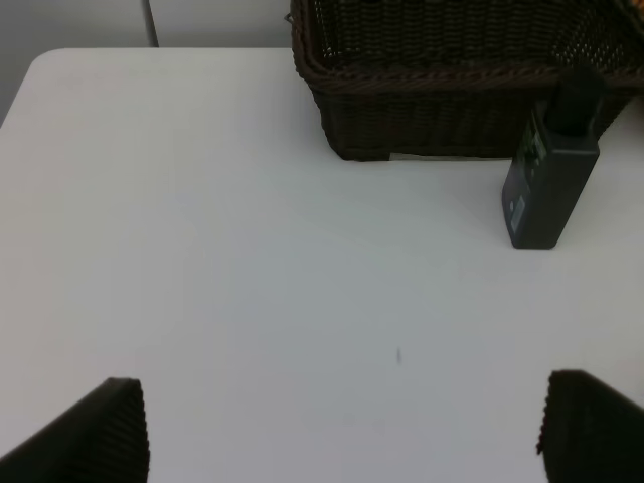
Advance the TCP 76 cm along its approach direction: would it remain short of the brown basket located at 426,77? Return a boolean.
False
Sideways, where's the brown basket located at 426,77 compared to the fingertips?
Right 7.2 cm
